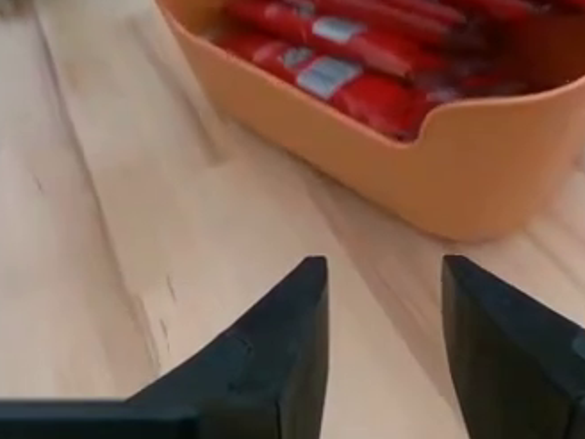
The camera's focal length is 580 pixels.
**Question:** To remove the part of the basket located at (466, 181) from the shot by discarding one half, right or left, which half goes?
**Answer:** Right

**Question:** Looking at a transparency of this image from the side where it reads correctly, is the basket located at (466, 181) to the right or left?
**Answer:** Right

